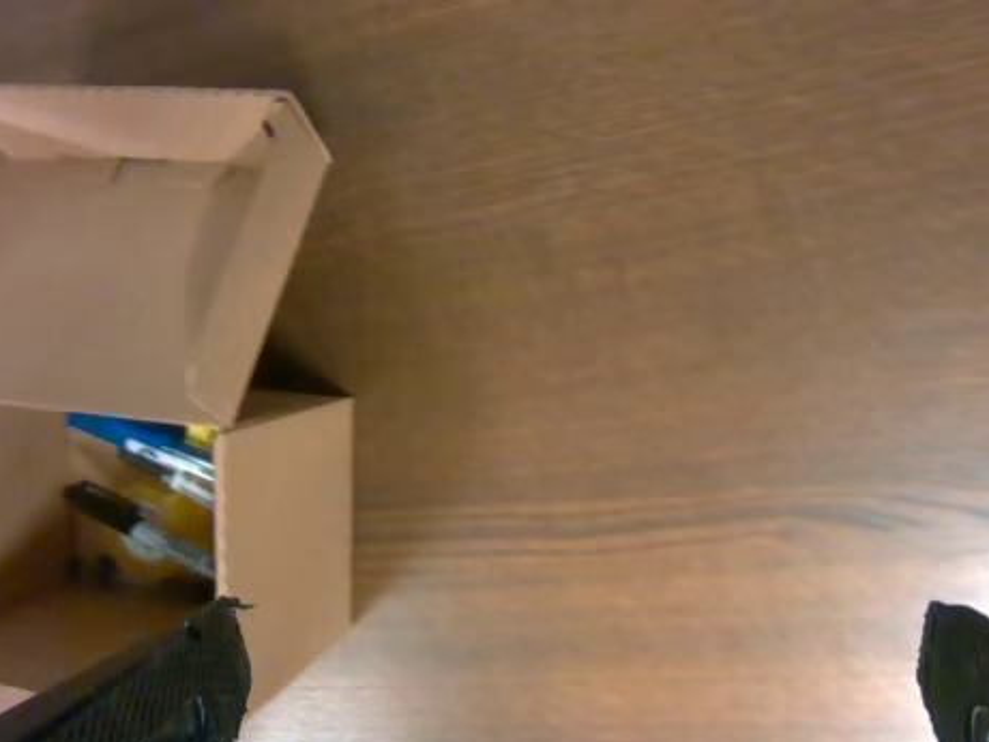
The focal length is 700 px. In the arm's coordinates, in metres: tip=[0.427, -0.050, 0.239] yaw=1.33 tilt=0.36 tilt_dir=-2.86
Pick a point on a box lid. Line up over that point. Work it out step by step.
Box lid: at (112, 202)
Spot straight below the gripper: (688, 396)
Offset right in the picture ~ -0.273 m
Offset up in the picture ~ 0.090 m
Picture right, in the arm's axes = (cos(yaw), sin(yaw)) = (cos(1.33), sin(1.33)) = (0.238, 0.971)
Picture up, in the arm's axes = (-sin(yaw), cos(yaw)) = (-0.971, 0.238)
Move = offset right * picture right + offset up * picture up = -0.273 * (0.238, 0.971) + 0.090 * (-0.971, 0.238) = (-0.152, -0.244) m
Target = tip + move = (0.427, -0.050) + (-0.152, -0.244) = (0.275, -0.294) m
Length of the move = sqrt((-0.152)**2 + (-0.244)**2) = 0.287 m
Lined up already (within 0.02 m)? 0.287 >= 0.02, so no
